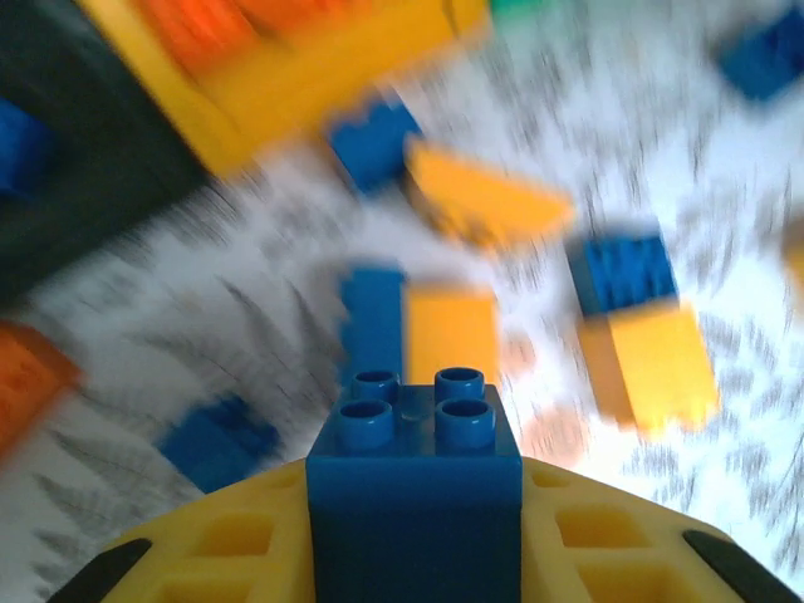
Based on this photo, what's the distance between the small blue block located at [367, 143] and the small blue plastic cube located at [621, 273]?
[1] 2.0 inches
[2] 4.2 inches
2
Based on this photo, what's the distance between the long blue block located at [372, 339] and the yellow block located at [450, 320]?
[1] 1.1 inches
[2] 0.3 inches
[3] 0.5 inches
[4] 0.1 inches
1
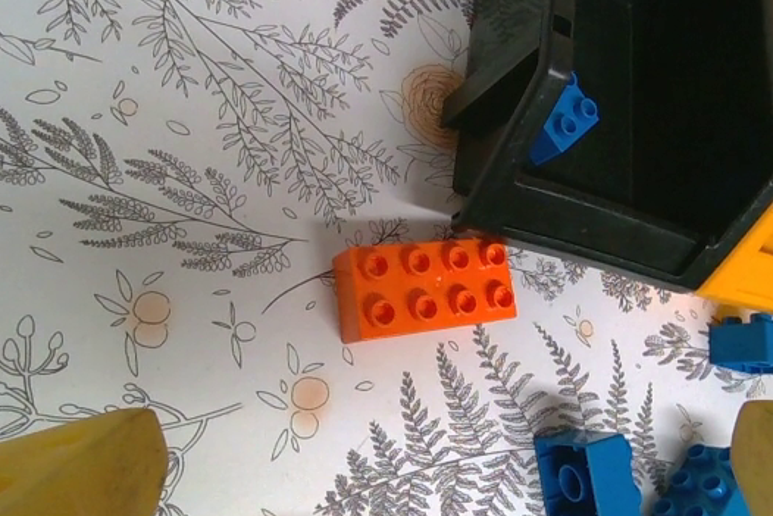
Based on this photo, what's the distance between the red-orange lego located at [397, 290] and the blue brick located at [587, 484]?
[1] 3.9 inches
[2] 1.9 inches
1
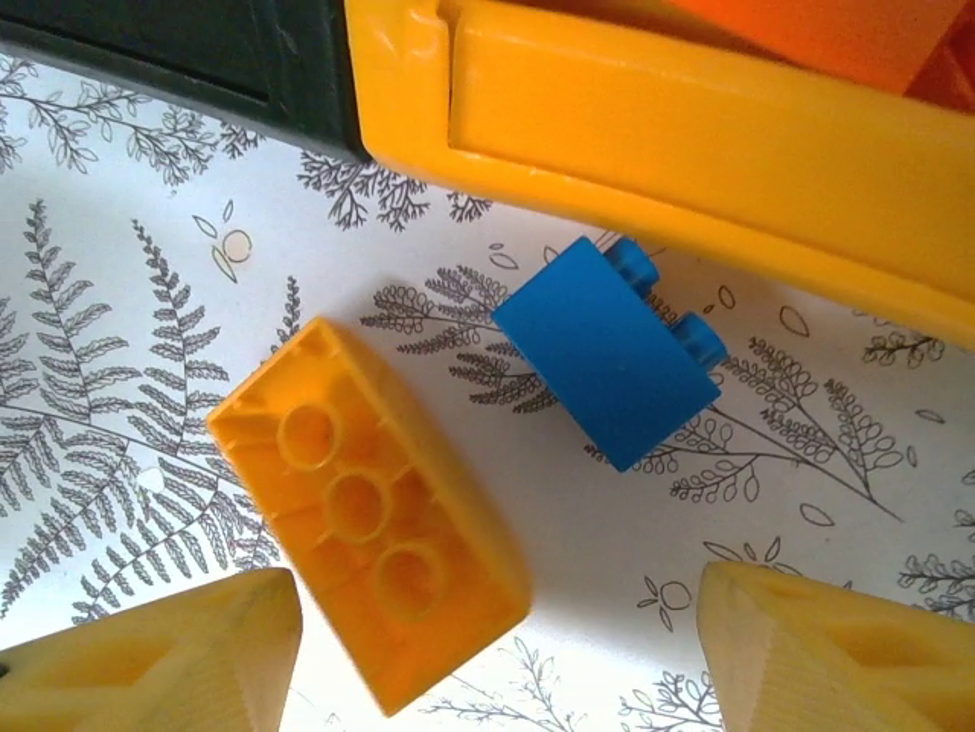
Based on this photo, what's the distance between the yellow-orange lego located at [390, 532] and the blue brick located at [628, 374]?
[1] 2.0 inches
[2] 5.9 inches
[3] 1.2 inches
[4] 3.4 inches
1
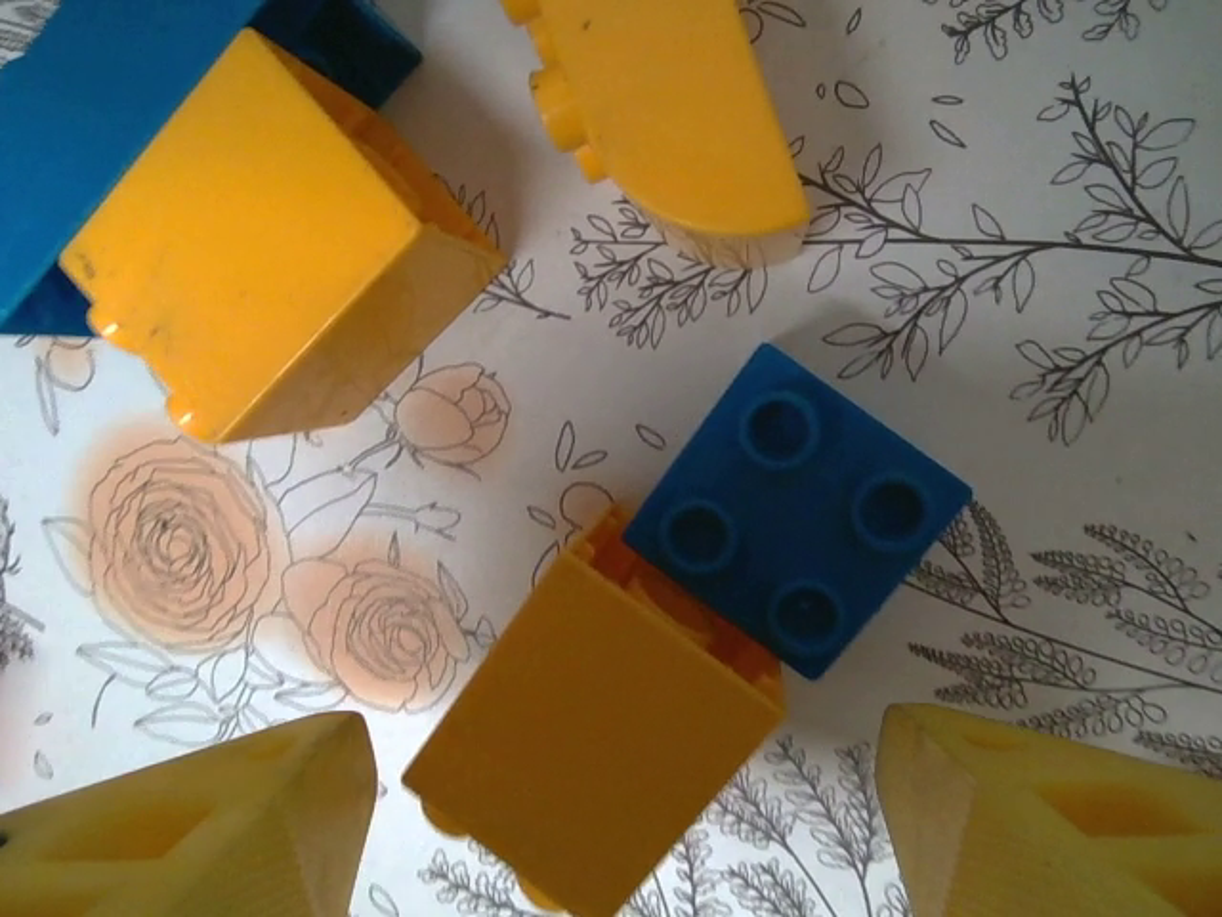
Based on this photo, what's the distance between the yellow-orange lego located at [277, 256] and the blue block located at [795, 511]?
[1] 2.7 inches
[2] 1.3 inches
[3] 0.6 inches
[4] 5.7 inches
1
